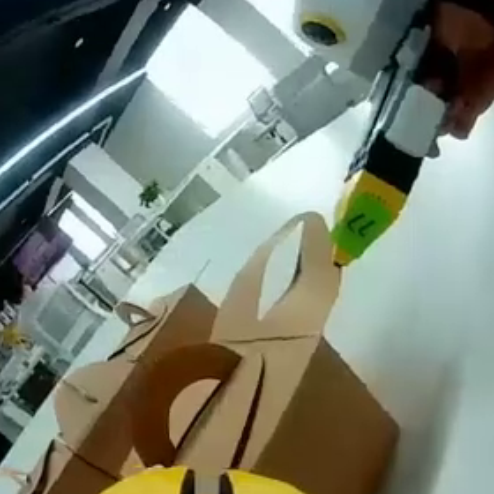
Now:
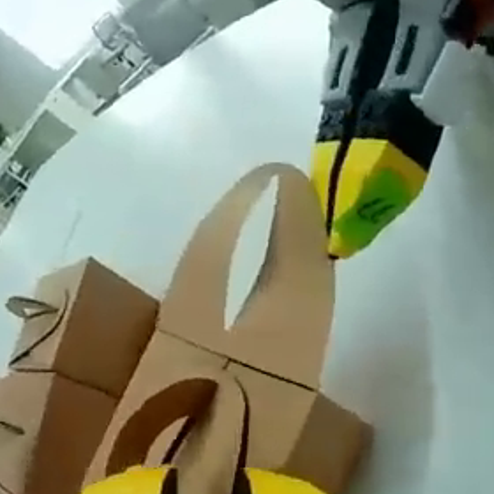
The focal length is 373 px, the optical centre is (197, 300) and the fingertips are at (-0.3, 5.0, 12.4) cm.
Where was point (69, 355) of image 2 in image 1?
[154, 351]
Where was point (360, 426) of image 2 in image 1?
[388, 422]
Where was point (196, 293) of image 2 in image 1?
[241, 297]
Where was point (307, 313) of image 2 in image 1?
[315, 304]
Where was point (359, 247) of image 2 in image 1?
[354, 256]
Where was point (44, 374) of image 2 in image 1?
[129, 364]
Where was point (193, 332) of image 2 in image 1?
[235, 324]
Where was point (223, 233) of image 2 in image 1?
[263, 256]
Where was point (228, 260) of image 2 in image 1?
[262, 271]
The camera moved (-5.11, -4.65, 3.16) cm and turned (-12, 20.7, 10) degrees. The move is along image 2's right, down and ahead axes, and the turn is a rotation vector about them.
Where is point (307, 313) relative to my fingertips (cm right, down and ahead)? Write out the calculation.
Same point in image 1: (315, 304)
Lens distortion: small
Without the rotation = (315, 304) rotated by (12, -20.7, -10) degrees = (170, 217)
Shift in x = 170 - 307 = -137 px
Pixels from centre = 170 - 197 = -27 px
Depth = (focal length * move right - pixels from centre * move ahead) / shift = (373 * (-5.11) - (-27) * 3.16) / (-137) = (-1906.03 - (-85.32)) / (-137) = -1820.71 / (-137) = 13.3 cm
Right of the camera ~ 4.1 cm
Down from the camera ~ 0.5 cm
From the fingertips = (right, down, depth) - fingertips = (4.1, 0.5, 13.3) - (-0.3, 5.0, 12.4) = (4.4, -4.5, 0.9) cm
Between the fingers? no
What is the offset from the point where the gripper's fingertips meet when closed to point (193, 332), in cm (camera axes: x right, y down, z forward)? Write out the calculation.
Same point in image 1: (235, 324)
Lens distortion: small
Without the rotation = (235, 324) rotated by (12, -20.7, -10) degrees = (94, 250)
Shift in x = 94 - 193 = -99 px
Pixels from centre = 94 - 197 = -103 px
Depth = (focal length * move right - pixels from centre * move ahead) / shift = (373 * (-5.11) - (-103) * 3.16) / (-99) = (-1906.03 - (-325.48)) / (-99) = -1580.55 / (-99) = 16.0 cm
Right of the camera = (x - centre x) * depth / focal length = (193 - 197) * 16.0 / 373 = -0.2 cm
Down from the camera = (y - centre y) * depth / focal length = (332 - 300) * 16.0 / 373 = 1.4 cm
From the fingertips = (right, down, depth) - fingertips = (-0.2, 1.4, 16.0) - (-0.3, 5.0, 12.4) = (0.1, -3.6, 3.6) cm
Between the fingers? no
